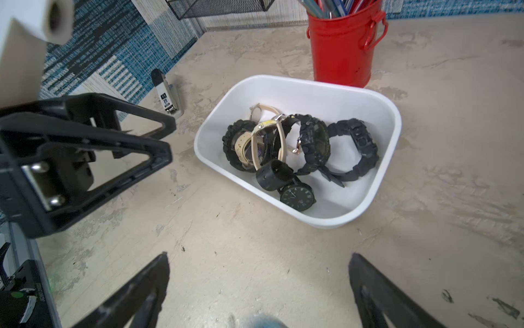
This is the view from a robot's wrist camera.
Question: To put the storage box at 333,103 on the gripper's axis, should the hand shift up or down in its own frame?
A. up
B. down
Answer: A

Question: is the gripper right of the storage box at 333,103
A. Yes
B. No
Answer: B

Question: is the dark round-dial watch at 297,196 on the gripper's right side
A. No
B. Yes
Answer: B

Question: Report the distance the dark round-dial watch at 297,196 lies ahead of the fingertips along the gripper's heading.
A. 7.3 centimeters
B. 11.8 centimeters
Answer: B

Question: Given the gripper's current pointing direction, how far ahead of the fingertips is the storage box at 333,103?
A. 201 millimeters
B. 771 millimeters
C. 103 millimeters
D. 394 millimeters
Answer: A

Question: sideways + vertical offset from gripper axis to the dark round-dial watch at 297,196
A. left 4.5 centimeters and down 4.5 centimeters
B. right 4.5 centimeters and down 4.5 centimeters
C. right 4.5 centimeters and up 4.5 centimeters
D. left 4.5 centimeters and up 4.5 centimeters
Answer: B

